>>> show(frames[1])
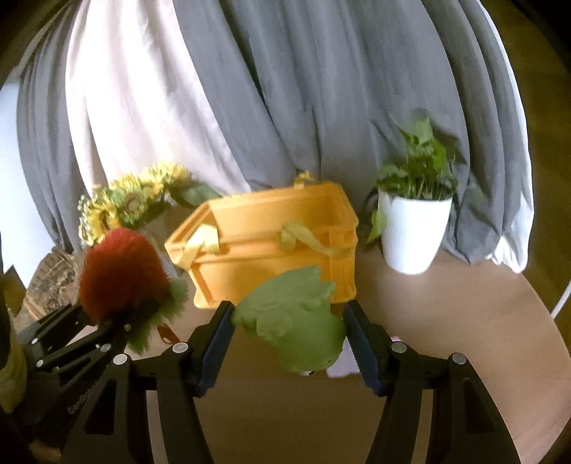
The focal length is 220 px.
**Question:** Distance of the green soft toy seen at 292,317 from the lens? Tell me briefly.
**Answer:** The green soft toy seen at 292,317 sits about 9.8 cm away.

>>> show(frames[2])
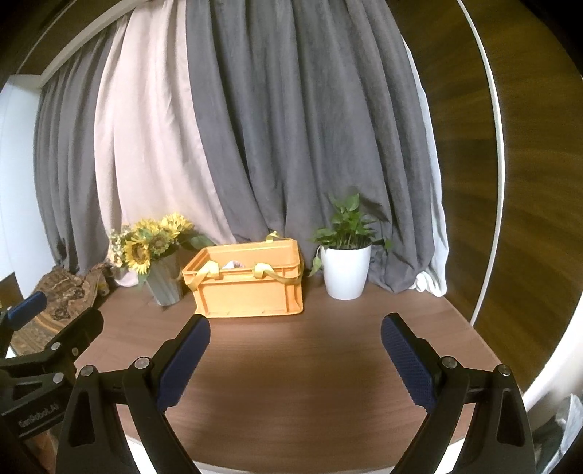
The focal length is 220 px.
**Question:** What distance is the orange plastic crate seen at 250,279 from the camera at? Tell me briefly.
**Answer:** Looks like 50.5 cm.

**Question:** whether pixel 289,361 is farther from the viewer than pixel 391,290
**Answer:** no

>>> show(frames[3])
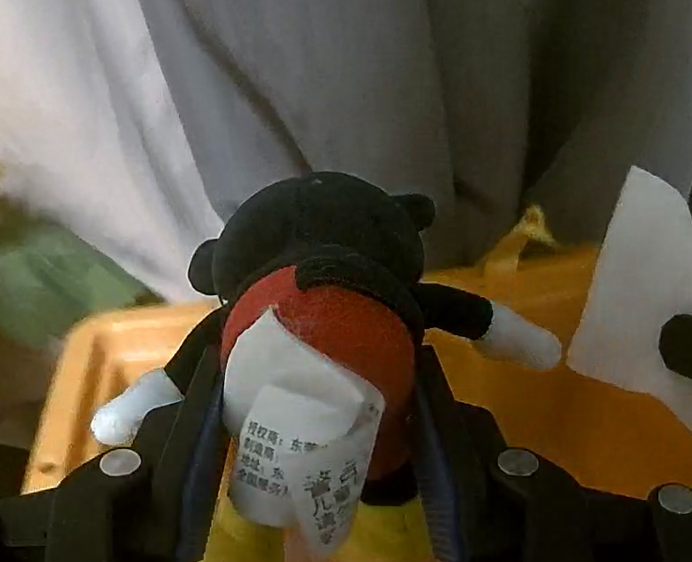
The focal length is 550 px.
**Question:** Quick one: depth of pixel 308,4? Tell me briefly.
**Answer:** Somewhere near 21.5 cm.

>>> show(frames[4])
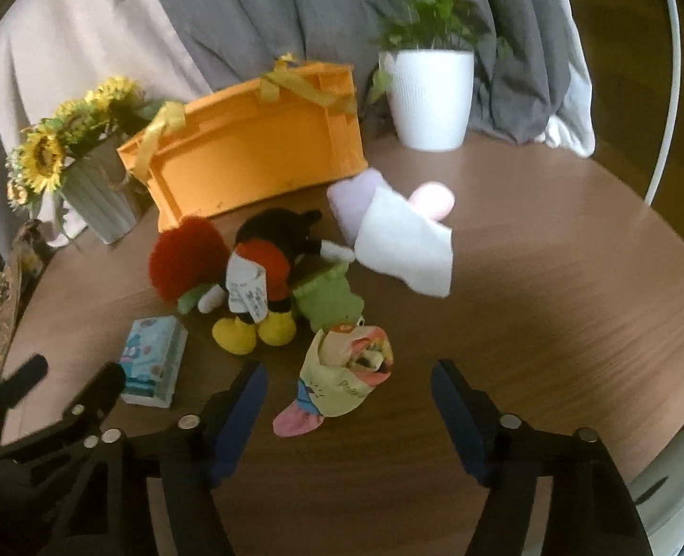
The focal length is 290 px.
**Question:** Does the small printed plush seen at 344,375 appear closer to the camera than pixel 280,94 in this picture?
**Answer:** yes

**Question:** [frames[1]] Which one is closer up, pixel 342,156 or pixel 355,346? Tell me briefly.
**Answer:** Pixel 355,346 is nearer the lens.

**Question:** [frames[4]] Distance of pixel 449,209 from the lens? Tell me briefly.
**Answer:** Roughly 24.9 cm from the viewpoint.

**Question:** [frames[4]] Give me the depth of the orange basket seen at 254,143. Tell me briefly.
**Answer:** Somewhere near 29.3 cm.

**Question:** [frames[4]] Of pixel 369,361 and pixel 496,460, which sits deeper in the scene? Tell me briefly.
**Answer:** Pixel 369,361 is the farther one.

